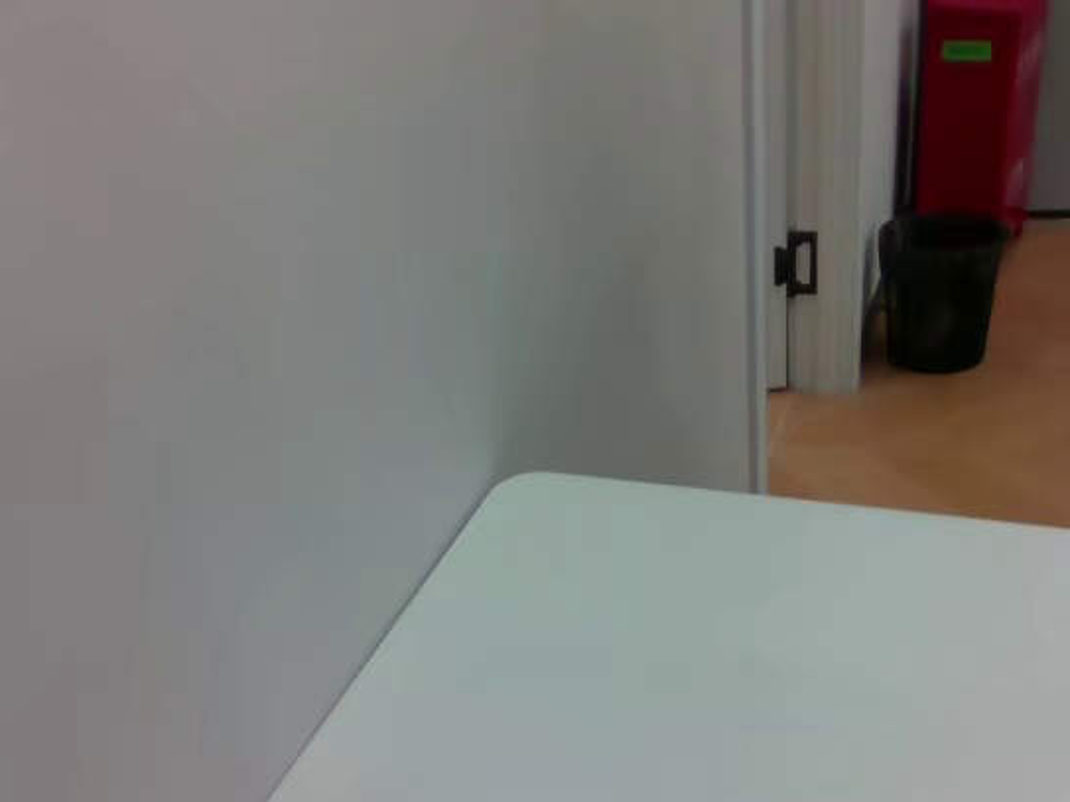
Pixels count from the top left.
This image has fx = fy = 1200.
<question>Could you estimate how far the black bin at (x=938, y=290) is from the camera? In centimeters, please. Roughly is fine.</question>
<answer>Maybe 256 cm.</answer>
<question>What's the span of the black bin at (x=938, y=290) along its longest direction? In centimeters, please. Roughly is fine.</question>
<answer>Roughly 34 cm.</answer>
